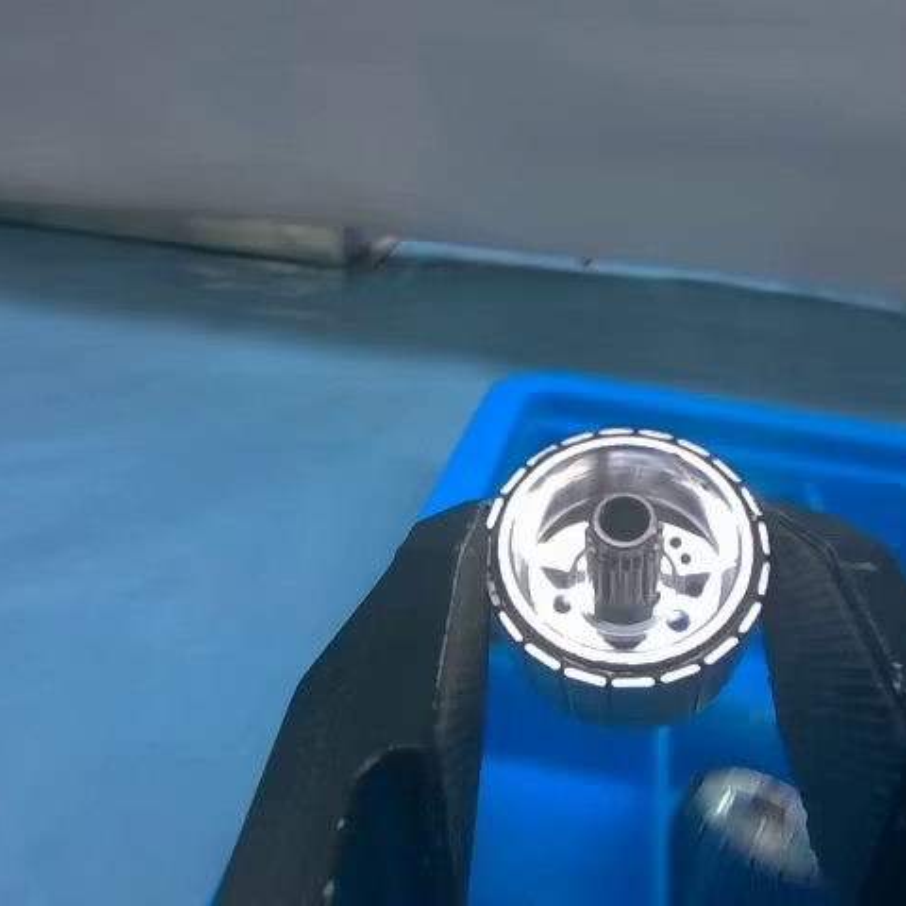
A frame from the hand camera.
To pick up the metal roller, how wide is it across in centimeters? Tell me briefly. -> 3.4 centimeters wide.
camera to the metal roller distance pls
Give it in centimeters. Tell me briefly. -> Roughly 8.6 centimeters.
